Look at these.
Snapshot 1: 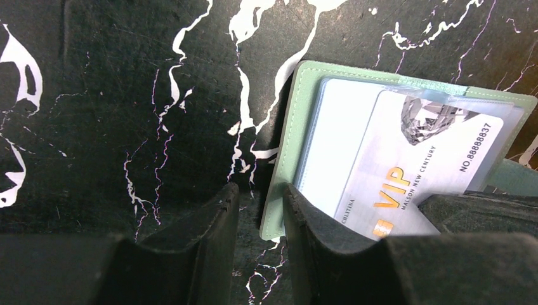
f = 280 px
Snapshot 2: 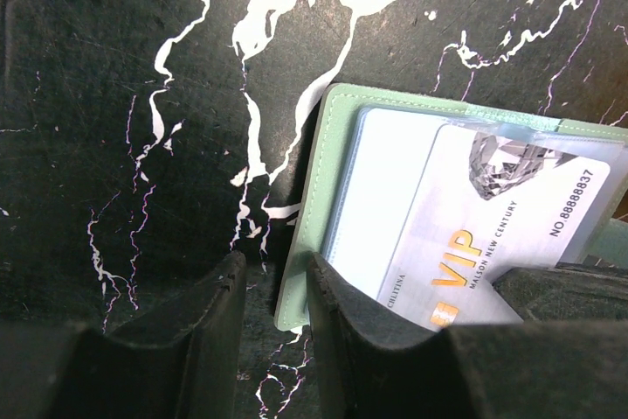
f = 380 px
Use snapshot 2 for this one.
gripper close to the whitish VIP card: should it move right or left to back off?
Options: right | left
left

